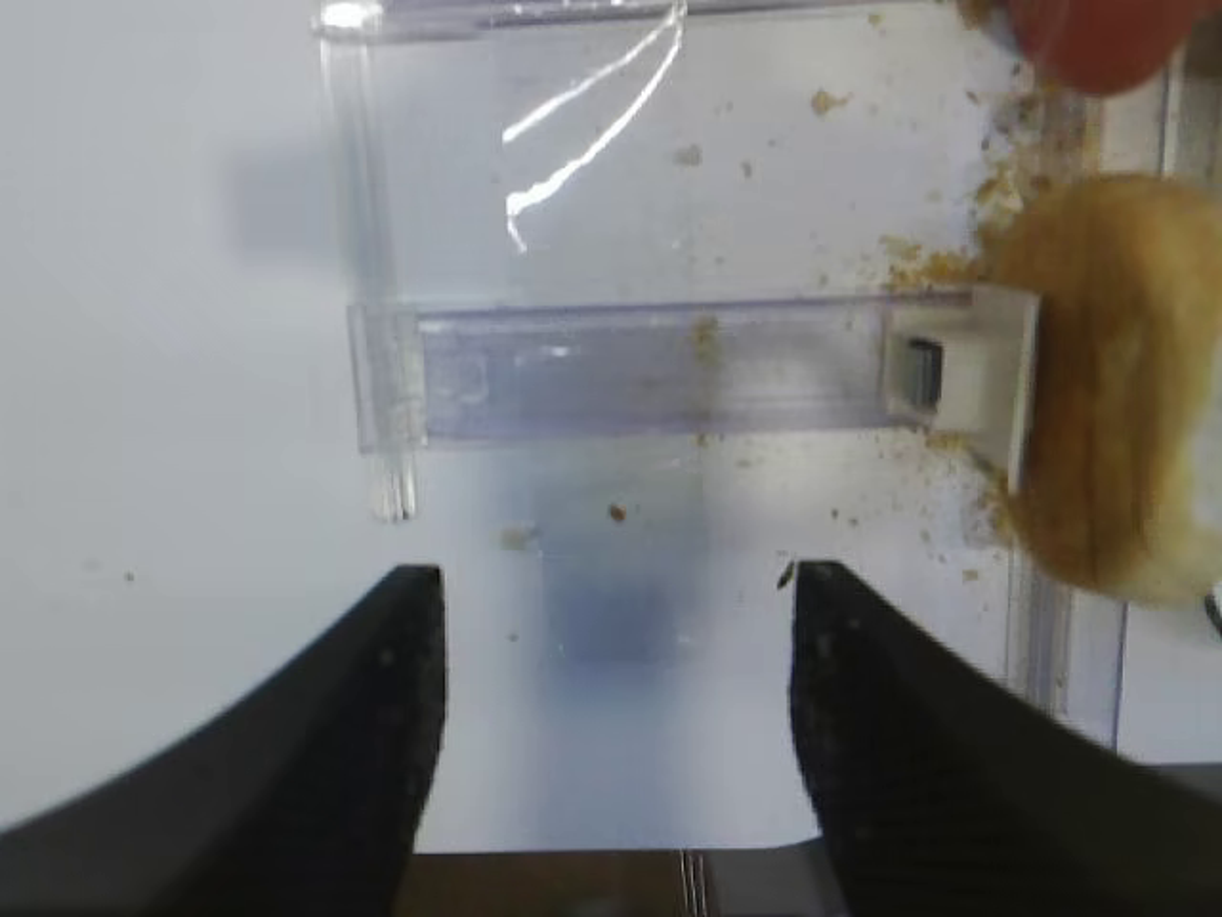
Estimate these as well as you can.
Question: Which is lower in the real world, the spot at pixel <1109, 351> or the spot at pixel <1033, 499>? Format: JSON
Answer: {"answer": "spot at pixel <1033, 499>"}

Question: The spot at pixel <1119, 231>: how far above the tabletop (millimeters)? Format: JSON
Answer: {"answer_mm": 68}

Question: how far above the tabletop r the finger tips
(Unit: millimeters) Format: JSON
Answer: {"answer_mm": 124}

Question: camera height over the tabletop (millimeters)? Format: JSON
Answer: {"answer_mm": 235}

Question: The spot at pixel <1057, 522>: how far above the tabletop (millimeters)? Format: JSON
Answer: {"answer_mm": 55}

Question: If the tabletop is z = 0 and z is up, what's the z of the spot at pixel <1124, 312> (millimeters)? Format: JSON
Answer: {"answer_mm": 73}

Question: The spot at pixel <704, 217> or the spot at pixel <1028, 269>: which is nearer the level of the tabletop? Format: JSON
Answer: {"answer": "spot at pixel <704, 217>"}

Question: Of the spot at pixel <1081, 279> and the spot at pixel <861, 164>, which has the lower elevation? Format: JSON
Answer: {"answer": "spot at pixel <861, 164>"}

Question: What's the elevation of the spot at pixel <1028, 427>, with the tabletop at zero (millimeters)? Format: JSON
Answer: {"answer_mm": 49}

